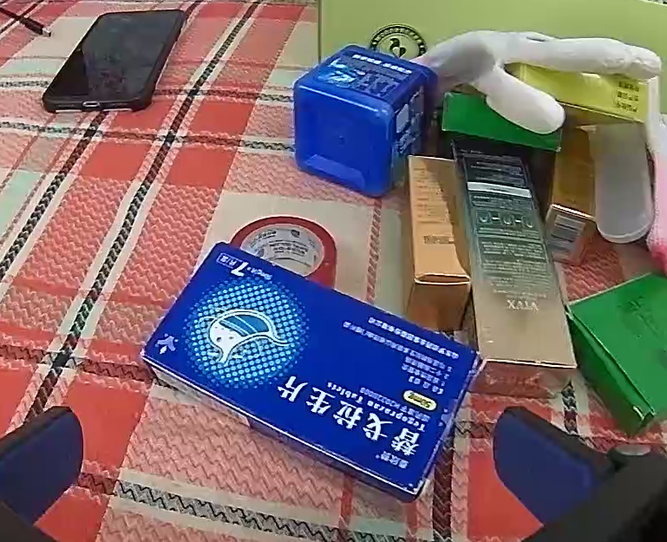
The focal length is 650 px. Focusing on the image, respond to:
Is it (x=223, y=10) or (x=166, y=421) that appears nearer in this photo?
(x=166, y=421)

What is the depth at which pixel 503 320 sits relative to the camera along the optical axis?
24.3cm

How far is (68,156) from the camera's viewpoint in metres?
0.34

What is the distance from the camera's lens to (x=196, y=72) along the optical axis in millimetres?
406

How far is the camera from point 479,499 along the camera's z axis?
212 millimetres

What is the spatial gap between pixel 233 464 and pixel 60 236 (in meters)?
0.15

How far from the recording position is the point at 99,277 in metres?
0.28

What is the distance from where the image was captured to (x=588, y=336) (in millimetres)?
245

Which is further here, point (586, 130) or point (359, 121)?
point (586, 130)

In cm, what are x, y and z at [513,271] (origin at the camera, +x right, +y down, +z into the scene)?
(7.5, 0.1, 26.2)

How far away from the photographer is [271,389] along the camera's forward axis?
0.709 ft

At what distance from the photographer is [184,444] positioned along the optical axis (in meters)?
0.22

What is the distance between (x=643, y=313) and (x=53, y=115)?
34.9 cm

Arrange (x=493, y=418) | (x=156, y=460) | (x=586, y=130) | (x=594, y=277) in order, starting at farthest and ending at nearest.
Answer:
1. (x=586, y=130)
2. (x=594, y=277)
3. (x=493, y=418)
4. (x=156, y=460)

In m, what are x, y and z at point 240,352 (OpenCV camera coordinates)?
(-0.032, 0.029, 0.223)

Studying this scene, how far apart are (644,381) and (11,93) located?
40.8 centimetres

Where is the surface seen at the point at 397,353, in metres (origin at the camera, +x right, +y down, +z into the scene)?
(0.022, 0.029, 0.223)

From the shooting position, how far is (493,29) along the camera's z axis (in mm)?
352

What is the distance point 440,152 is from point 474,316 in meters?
0.12

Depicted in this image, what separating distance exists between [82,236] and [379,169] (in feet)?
0.49

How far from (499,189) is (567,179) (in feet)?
0.11

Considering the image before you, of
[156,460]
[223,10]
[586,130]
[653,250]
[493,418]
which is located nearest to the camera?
[156,460]

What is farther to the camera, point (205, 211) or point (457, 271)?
point (205, 211)
